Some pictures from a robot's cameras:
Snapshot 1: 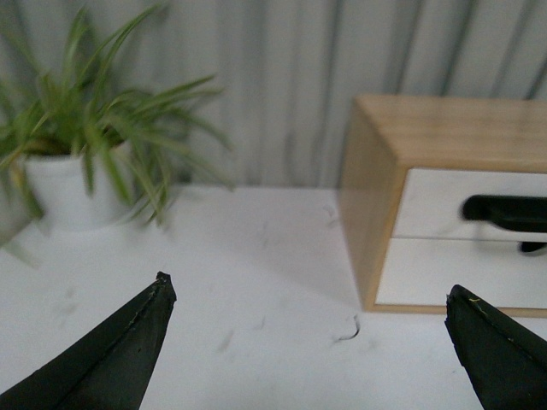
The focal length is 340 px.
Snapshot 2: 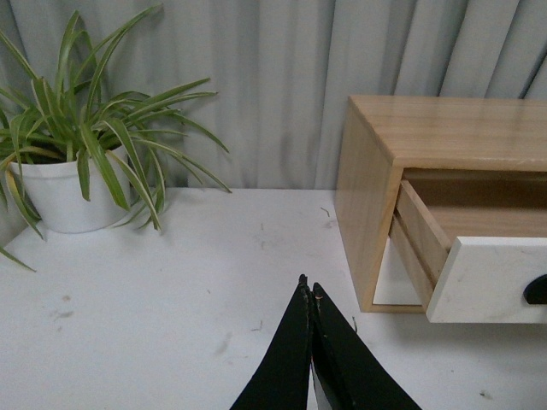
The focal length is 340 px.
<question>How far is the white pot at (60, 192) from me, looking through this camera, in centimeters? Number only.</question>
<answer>50.0</answer>
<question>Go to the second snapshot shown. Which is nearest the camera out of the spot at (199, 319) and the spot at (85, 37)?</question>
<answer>spot at (199, 319)</answer>
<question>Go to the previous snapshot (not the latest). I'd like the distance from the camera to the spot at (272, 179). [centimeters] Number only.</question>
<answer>69.9</answer>
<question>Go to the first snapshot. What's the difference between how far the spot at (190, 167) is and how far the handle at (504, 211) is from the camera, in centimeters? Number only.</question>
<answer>36.2</answer>
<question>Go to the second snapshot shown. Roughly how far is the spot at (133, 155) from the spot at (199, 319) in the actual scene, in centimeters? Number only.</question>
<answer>24.2</answer>
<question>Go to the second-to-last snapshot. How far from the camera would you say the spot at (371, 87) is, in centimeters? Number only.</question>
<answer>57.6</answer>
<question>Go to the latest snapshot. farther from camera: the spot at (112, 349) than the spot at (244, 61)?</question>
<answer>no</answer>
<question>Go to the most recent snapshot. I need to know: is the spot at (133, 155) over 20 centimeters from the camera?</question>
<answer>yes</answer>
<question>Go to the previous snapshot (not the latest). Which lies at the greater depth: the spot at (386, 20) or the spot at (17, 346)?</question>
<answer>spot at (386, 20)</answer>
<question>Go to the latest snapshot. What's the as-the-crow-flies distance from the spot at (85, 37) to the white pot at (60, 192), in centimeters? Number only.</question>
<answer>25.4</answer>
